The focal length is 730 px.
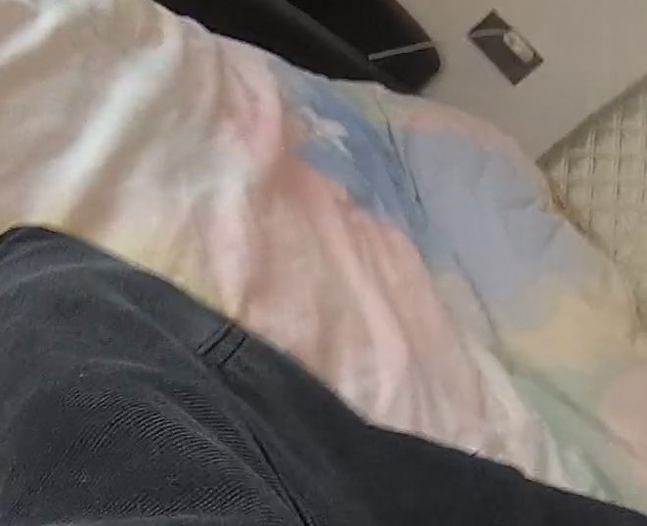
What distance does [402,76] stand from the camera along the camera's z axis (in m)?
1.365

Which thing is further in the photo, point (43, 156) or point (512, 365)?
point (512, 365)

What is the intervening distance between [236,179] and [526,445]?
31.4cm

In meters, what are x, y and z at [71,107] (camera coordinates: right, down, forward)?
(-0.144, -0.097, 0.408)

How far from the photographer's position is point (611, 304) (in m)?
0.728

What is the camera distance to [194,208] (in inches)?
17.20

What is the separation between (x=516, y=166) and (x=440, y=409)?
42.0 cm

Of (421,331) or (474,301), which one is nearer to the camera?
(421,331)

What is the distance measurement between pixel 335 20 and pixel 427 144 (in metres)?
0.663

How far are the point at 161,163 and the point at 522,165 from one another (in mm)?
526

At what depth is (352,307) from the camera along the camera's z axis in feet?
1.663

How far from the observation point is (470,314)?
0.678 m

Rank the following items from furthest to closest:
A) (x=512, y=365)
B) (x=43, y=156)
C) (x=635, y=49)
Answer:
(x=635, y=49)
(x=512, y=365)
(x=43, y=156)

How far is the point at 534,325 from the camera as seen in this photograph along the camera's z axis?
0.691 metres

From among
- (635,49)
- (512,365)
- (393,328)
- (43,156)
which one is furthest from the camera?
(635,49)

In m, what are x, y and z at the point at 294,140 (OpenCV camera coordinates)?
(-0.023, -0.104, 0.609)

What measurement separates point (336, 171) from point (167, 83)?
179mm

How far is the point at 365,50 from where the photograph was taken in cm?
135.4

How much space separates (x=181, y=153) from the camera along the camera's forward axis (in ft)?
1.532

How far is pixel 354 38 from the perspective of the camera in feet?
4.476

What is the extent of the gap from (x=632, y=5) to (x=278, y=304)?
42.79 inches

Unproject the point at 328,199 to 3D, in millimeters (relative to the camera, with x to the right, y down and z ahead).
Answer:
(5, -51, 588)

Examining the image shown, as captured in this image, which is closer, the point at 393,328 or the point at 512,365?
the point at 393,328
